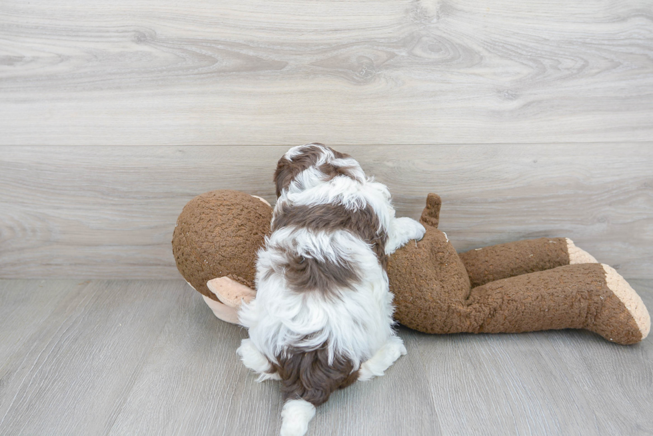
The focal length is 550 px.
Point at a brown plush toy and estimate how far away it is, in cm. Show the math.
Pixel: (426, 277)
Edges: (172, 240), (646, 310)
Apparent size = sqrt((646 - 172)^2 + (310 - 240)^2) = 479 px
Real size: about 56.0 cm
Depth = focal length * real size / apparent size = 550 * 56.0 / 479 = 64.3 cm
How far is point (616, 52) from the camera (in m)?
0.695
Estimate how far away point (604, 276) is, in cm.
64.7
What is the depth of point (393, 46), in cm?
69.5
